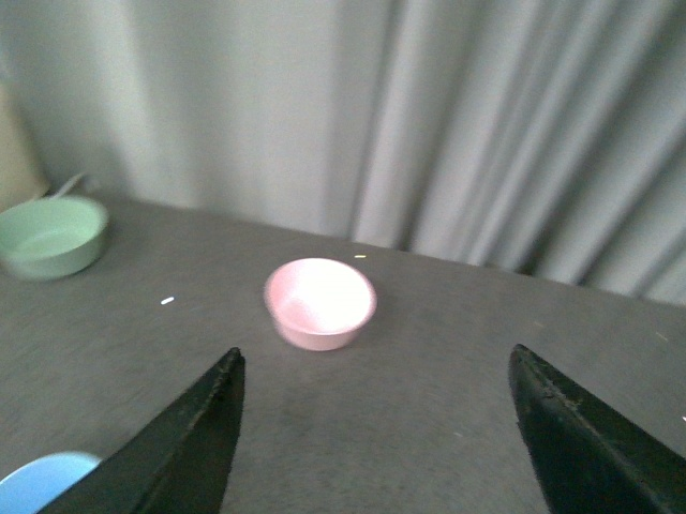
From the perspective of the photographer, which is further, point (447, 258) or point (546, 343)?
point (447, 258)

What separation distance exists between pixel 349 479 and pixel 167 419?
0.345 m

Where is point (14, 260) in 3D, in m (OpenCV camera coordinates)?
(-0.375, -0.002, 0.482)

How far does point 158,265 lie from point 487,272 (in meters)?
0.460

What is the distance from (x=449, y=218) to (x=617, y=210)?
0.217 metres

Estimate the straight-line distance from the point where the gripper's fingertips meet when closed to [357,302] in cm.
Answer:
40.3

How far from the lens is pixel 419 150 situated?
0.549m

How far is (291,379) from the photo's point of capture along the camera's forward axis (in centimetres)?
44.4

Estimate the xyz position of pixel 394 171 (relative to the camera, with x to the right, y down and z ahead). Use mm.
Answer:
(67, -117, 554)

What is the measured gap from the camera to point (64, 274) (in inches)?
19.94

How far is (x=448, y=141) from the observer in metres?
0.536

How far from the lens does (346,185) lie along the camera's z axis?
59.2cm

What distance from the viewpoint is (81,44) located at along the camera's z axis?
52.3 centimetres

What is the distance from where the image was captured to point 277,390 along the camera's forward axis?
0.433 meters

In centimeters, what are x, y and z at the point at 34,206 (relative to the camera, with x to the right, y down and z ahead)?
(-40.2, -7.3, 55.1)

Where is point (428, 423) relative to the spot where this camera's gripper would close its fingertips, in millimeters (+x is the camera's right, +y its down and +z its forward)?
(77, 140, 327)

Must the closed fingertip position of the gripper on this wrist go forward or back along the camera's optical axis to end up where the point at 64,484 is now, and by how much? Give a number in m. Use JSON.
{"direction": "forward", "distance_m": 0.181}

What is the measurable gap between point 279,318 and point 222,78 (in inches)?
12.18

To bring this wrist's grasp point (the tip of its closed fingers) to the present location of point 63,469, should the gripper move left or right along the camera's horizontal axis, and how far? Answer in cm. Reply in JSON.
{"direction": "left", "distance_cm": 19.0}

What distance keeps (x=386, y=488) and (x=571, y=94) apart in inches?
18.26

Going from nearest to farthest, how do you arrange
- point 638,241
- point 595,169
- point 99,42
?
1. point 99,42
2. point 595,169
3. point 638,241

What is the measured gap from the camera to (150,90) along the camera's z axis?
0.539 m

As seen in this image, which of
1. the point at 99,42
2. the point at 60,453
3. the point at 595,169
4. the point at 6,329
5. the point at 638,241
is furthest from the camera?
the point at 638,241

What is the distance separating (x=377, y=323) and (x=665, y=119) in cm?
40.2

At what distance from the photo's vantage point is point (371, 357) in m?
0.482

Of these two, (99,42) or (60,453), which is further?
(99,42)
